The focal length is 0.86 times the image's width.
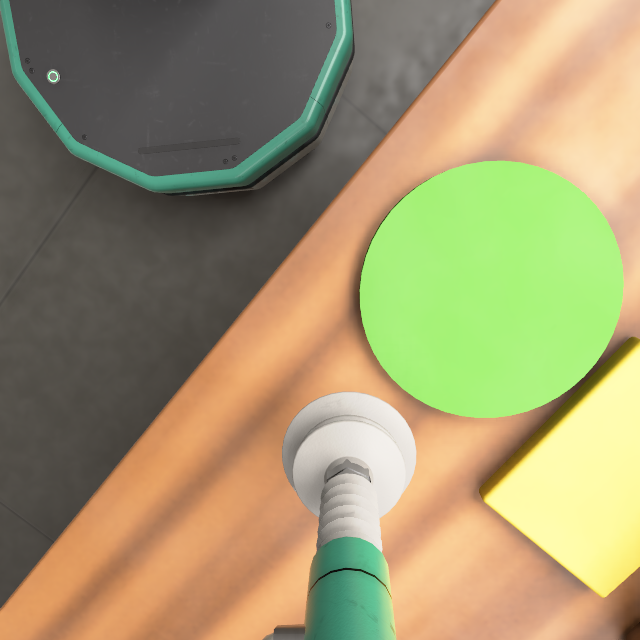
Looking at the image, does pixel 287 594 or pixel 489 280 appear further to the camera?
pixel 287 594

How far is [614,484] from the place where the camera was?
0.223m

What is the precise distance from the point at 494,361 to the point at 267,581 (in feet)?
0.467

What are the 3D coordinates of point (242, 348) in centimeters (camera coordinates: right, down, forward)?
(-3.2, 1.2, 23.0)

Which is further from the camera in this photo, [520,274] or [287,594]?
[287,594]

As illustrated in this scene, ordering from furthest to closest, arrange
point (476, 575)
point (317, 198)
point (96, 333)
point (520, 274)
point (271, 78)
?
point (96, 333) → point (317, 198) → point (271, 78) → point (476, 575) → point (520, 274)

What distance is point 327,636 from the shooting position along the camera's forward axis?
0.096m

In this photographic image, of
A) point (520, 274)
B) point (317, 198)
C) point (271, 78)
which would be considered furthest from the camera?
point (317, 198)

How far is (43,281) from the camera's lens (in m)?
1.191

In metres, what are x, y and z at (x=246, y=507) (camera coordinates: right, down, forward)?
(-0.033, 0.083, 0.245)

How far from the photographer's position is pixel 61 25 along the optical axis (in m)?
0.851

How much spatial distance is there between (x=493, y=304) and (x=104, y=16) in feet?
2.876

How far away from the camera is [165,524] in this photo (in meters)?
0.248

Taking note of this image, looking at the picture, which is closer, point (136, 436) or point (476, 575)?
point (476, 575)

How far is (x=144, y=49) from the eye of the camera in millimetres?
852

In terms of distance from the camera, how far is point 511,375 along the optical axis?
0.218 meters

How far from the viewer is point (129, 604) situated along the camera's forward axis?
257 millimetres

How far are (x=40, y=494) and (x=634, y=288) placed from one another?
1.392 metres

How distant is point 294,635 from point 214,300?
43.43 inches

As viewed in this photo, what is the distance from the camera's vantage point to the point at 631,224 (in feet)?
0.698

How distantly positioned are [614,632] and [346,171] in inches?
38.36

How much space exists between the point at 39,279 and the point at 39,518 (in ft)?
1.873

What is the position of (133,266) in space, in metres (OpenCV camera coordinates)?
(-0.397, -0.114, 1.174)
